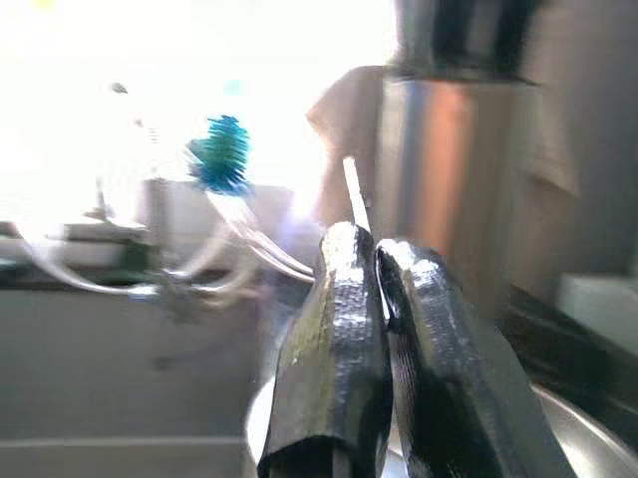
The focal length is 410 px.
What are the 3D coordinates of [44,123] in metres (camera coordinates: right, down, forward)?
(-0.341, -0.137, 0.491)

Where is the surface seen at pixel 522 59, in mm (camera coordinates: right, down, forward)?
(159, -140, 319)

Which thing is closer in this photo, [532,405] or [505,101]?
[532,405]

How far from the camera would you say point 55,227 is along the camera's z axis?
0.472m

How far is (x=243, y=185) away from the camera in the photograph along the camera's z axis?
40.1 cm

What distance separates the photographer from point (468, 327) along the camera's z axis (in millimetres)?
62

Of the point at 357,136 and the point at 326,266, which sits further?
the point at 357,136

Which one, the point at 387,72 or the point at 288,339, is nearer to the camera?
the point at 288,339

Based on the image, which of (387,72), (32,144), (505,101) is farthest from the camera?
(32,144)

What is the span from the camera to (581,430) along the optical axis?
0.246 meters

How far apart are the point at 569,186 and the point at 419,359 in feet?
1.497

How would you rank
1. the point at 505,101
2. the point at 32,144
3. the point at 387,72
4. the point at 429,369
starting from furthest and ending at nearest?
the point at 32,144
the point at 387,72
the point at 505,101
the point at 429,369

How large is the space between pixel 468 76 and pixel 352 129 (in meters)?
0.125

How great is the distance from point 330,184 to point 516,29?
207 millimetres

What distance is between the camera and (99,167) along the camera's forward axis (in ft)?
1.601

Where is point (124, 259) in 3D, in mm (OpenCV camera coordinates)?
(-258, 32, 524)

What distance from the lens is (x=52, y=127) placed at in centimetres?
49.7

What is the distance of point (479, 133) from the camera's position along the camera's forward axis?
30.7 cm

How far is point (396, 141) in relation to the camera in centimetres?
34.1

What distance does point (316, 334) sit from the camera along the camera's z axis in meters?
0.061

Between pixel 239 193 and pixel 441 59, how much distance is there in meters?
0.226

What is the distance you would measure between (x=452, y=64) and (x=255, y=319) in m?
0.354

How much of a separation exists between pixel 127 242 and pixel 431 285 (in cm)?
55.1
